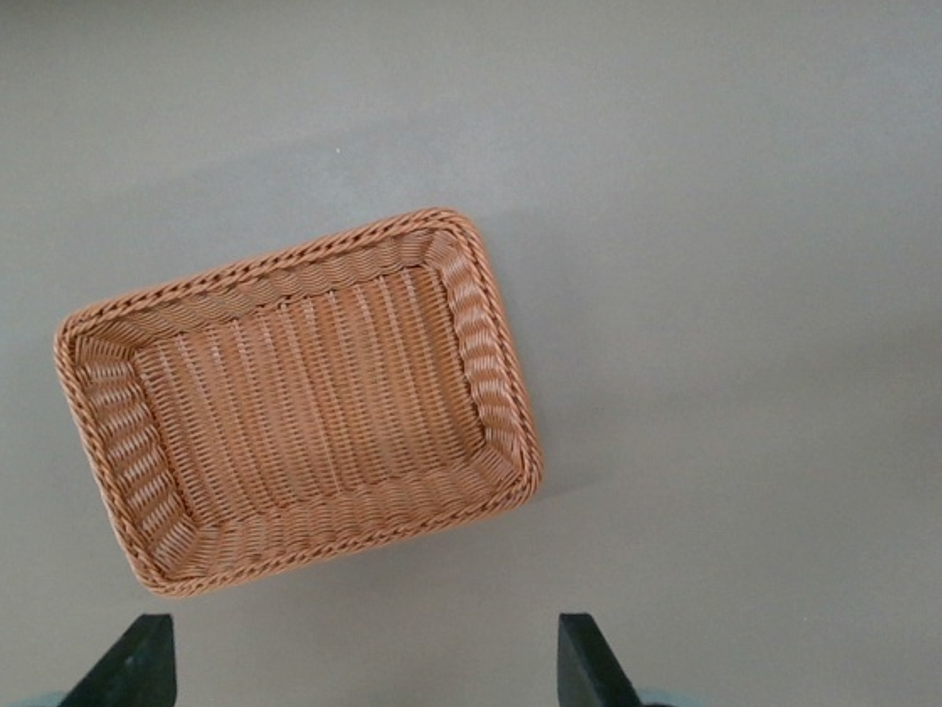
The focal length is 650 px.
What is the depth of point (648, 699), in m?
0.604
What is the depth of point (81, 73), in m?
0.528
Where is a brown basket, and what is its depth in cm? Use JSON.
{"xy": [269, 268], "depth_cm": 49.2}
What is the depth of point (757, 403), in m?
0.569
